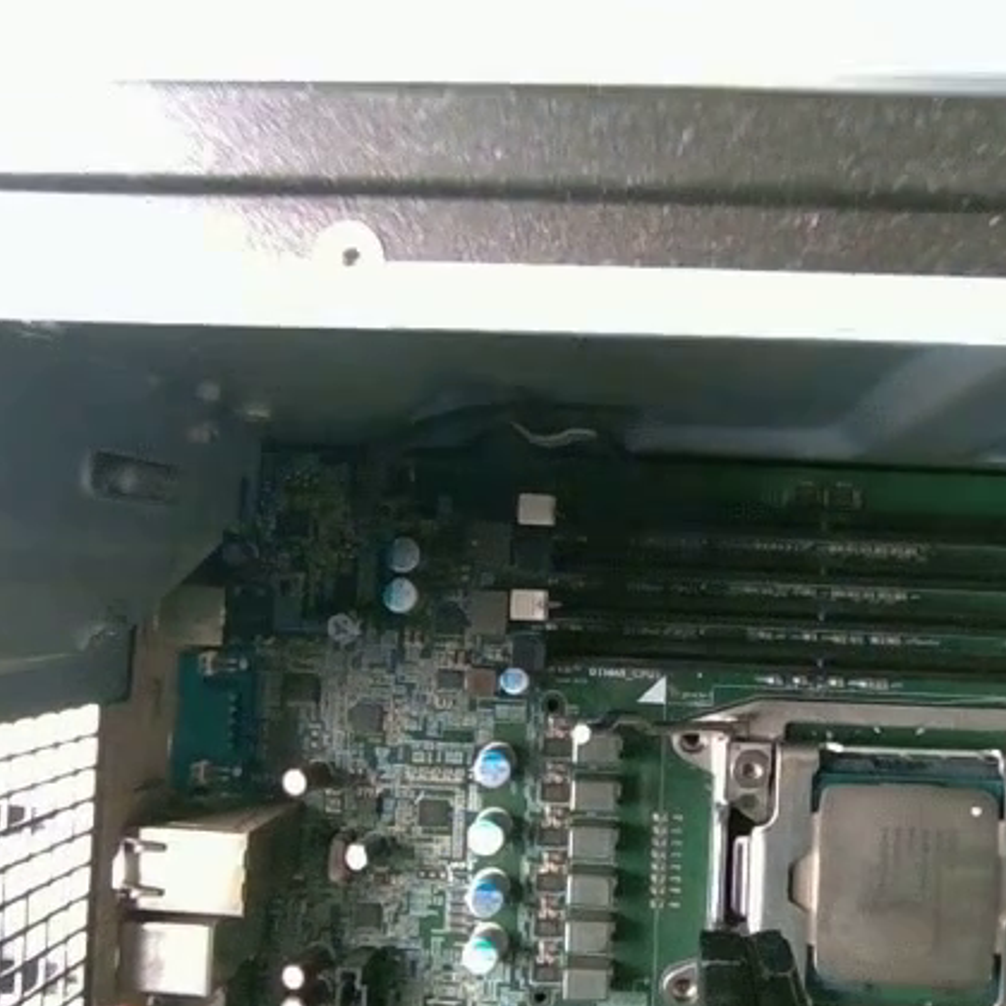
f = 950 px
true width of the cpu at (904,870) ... 4 cm.
